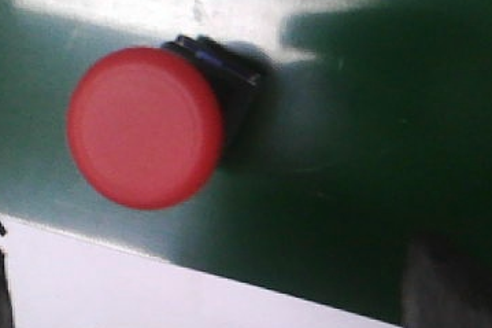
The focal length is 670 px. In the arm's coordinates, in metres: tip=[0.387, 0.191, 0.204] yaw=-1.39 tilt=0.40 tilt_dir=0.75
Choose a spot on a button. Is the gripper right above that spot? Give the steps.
Button: pixel (143, 124)
Going straight down, the gripper lands at: (290, 196)
Gap right in the picture ≈ -0.028 m
Gap up in the picture ≈ 0.027 m
Picture right, in the arm's axes = (cos(yaw), sin(yaw)) = (cos(-1.39), sin(-1.39)) = (0.180, -0.984)
Picture up, in the arm's axes = (-sin(yaw), cos(yaw)) = (0.984, 0.180)
Move = gap right * picture right + gap up * picture up = -0.028 * (0.180, -0.984) + 0.027 * (0.984, 0.180) = (0.022, 0.032) m
Goal = tip + move = (0.387, 0.191) + (0.022, 0.032) = (0.409, 0.223) m
Length of the move = sqrt(0.022^2 + 0.032^2) = 0.039 m
Lined up (within 0.02 m)? 0.039 >= 0.02, so no
